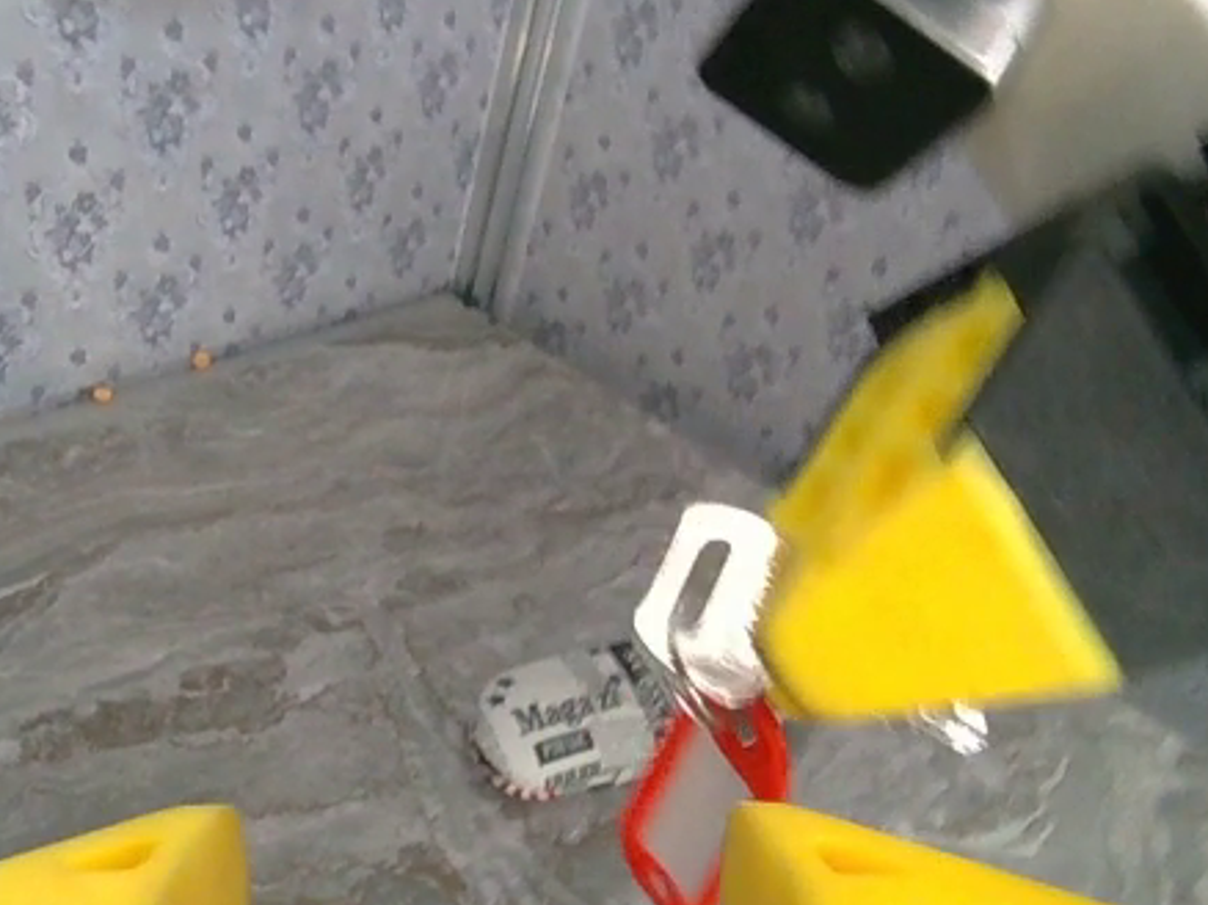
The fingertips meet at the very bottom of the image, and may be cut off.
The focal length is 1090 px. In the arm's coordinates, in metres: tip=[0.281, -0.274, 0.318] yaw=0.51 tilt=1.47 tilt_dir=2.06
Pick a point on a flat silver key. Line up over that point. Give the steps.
Flat silver key: at (707, 597)
Spot straight below the gripper: below the picture
Offset right in the picture ≈ 0.033 m
Offset up in the picture ≈ 0.055 m
Picture right, in the arm's axes = (cos(yaw), sin(yaw)) = (cos(0.51), sin(0.51)) = (0.873, 0.488)
Picture up, in the arm's axes = (-sin(yaw), cos(yaw)) = (-0.488, 0.873)
Move = offset right * picture right + offset up * picture up = 0.033 * (0.873, 0.488) + 0.055 * (-0.488, 0.873) = (0.002, 0.064) m
New position = tip + move = (0.281, -0.274) + (0.002, 0.064) = (0.283, -0.210) m
Distance to move = sqrt(0.002^2 + 0.064^2) = 0.064 m
Lined up before the move (within 0.02 m)? 0.064 >= 0.02, so no
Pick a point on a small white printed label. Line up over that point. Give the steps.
Small white printed label: at (569, 727)
Spot straight below the gripper: below the picture
Offset right in the picture ≈ 0.090 m
Offset up in the picture ≈ 0.280 m
Picture right, in the arm's axes = (cos(yaw), sin(yaw)) = (cos(0.51), sin(0.51)) = (0.873, 0.488)
Picture up, in the arm's axes = (-sin(yaw), cos(yaw)) = (-0.488, 0.873)
Move = offset right * picture right + offset up * picture up = 0.090 * (0.873, 0.488) + 0.280 * (-0.488, 0.873) = (-0.058, 0.288) m
New position = tip + move = (0.281, -0.274) + (-0.058, 0.288) = (0.223, 0.014) m
Distance to move = sqrt((-0.058)^2 + 0.288^2) = 0.294 m
Lined up before the move (within 0.02 m)? 0.294 >= 0.02, so no
